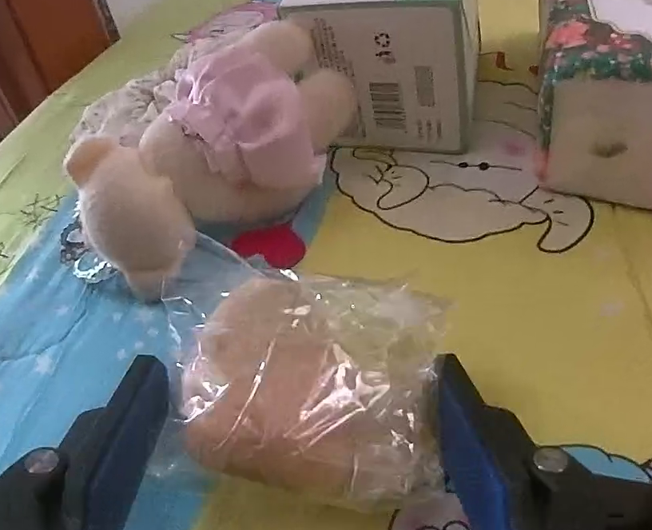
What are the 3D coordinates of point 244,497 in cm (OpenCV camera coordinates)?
(-2.0, 6.0, 11.4)

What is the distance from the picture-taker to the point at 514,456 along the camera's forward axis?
0.08m

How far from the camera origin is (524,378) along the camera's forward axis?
0.401 ft

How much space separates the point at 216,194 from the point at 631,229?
0.14 m

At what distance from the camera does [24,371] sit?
0.486 feet

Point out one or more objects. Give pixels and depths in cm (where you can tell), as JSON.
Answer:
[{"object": "floral tissue box", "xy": [648, 81], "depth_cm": 11.5}, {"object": "mint-and-white carton", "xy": [392, 49], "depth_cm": 15.6}, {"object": "bear", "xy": [208, 145], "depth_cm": 14.8}, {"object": "clear plastic bag", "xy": [320, 393]}]

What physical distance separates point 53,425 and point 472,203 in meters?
0.16

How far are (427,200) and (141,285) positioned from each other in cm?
10.2

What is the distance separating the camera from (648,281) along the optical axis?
13.1cm

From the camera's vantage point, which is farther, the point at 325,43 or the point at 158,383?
the point at 325,43

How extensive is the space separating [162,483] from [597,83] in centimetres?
16.8

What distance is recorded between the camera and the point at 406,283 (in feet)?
0.49

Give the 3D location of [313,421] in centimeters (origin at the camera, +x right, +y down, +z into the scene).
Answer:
(-0.2, 3.0, 9.0)

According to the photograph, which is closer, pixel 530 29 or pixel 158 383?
pixel 158 383

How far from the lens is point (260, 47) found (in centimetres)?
15.1

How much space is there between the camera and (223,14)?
0.34 metres

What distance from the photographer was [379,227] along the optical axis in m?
0.16
